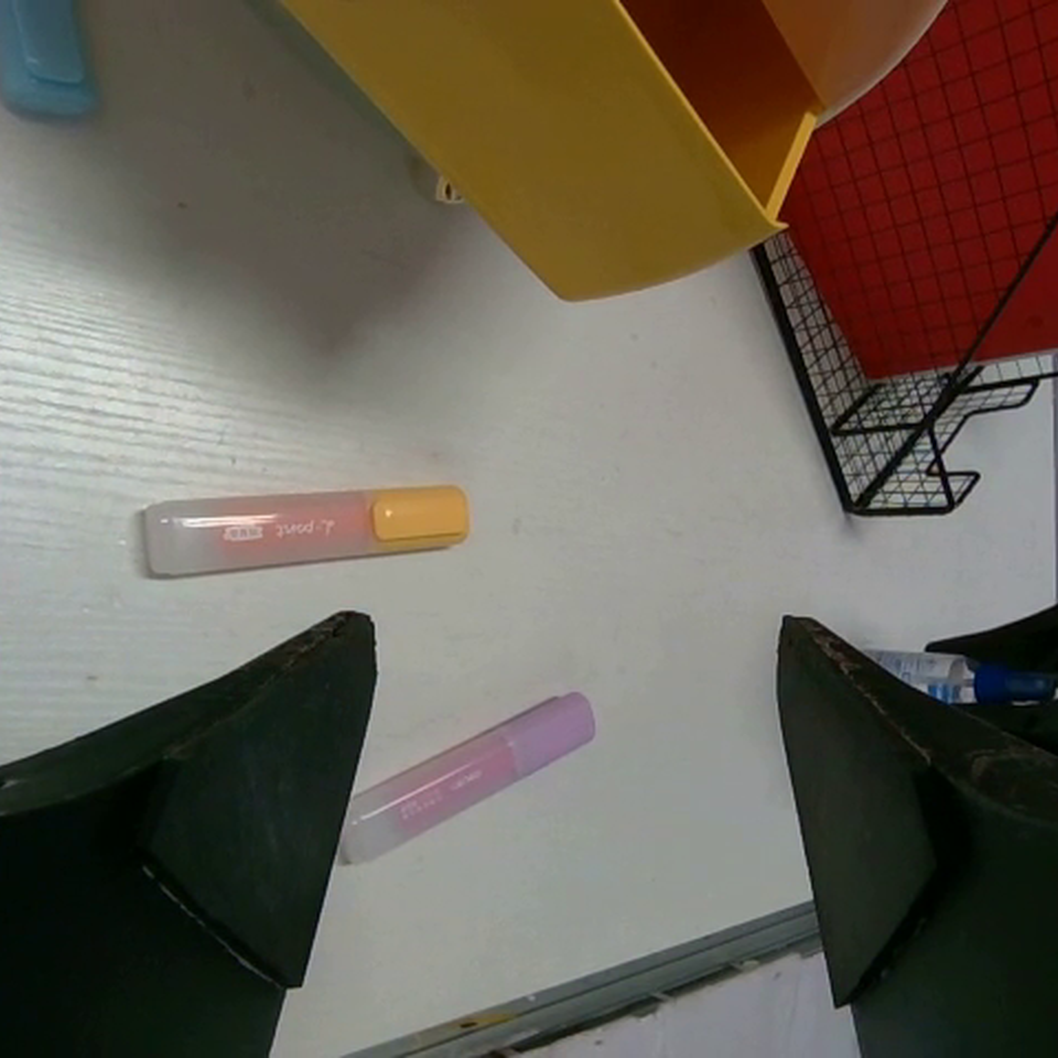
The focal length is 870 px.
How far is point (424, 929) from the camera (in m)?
0.341
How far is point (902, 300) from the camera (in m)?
0.517
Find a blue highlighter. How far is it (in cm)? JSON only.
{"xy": [38, 45], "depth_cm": 24.6}
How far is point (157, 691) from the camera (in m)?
0.276
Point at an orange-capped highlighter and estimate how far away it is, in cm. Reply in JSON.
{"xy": [314, 527], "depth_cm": 30.3}
